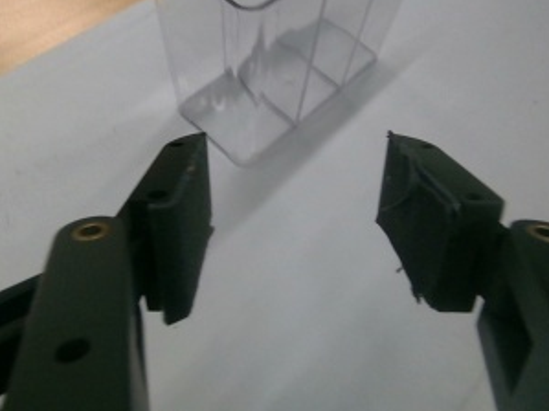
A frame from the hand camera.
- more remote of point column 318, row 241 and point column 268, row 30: point column 318, row 241
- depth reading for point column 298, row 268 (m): 0.196
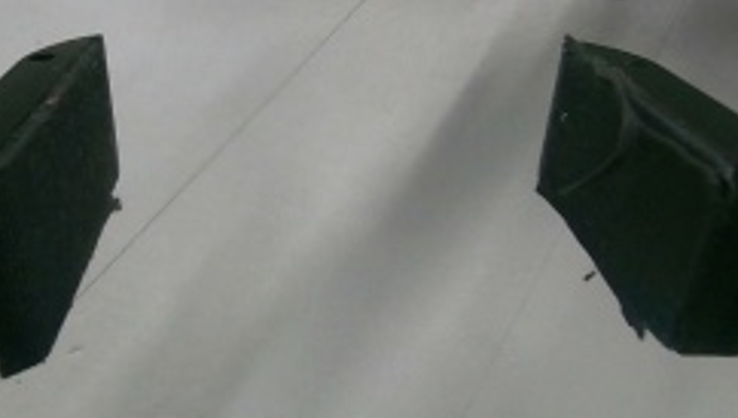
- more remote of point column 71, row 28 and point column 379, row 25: point column 379, row 25
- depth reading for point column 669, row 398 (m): 0.190
